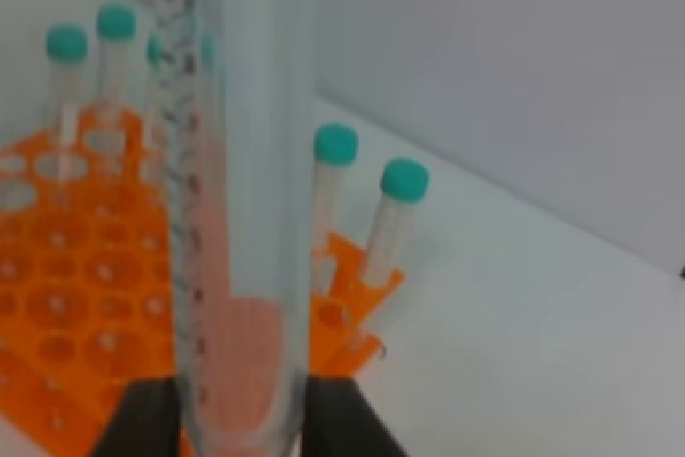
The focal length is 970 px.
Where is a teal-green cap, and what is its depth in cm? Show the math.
Position in the image: (406, 180)
Edge pixels: (383, 175), (427, 186)
Size in pixels = √((427 − 383)² + (186 − 175)²) = 45 px
Physical size ≈ 2.0 cm
Depth = focal length × physical size ÷ size in pixels = 970 × 2.0 ÷ 45 = 43.1 cm
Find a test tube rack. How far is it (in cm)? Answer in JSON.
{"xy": [32, 286], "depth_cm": 42.9}
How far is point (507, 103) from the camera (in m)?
0.612
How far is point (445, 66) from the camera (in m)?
0.629
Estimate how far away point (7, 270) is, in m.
0.443
